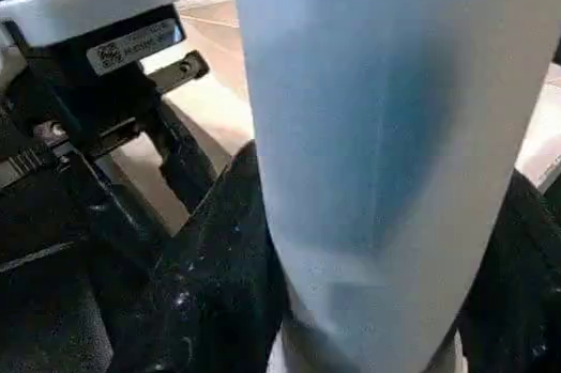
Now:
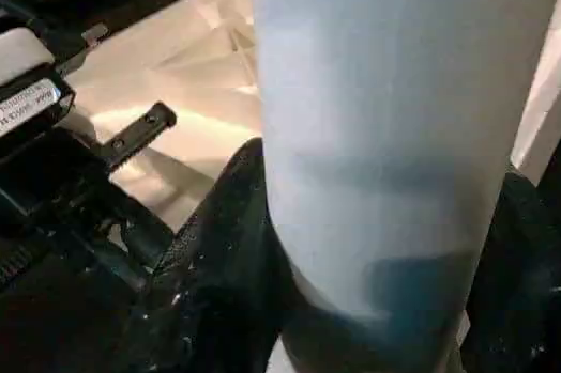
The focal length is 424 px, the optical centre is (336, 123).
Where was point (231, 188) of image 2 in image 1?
on the gripper
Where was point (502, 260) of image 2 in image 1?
on the gripper
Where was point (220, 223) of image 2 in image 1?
on the gripper
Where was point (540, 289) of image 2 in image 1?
on the gripper
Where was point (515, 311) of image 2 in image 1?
on the gripper
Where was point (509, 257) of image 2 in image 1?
on the gripper
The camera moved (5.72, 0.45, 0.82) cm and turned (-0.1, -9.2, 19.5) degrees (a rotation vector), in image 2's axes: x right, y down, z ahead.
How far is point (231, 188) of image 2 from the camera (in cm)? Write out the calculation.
Same point in image 1: it moves with the camera, so can't triangulate
Depth by eye ≈ 7.6 cm
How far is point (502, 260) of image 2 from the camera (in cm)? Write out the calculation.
Same point in image 1: it moves with the camera, so can't triangulate
Depth by eye ≈ 7.1 cm
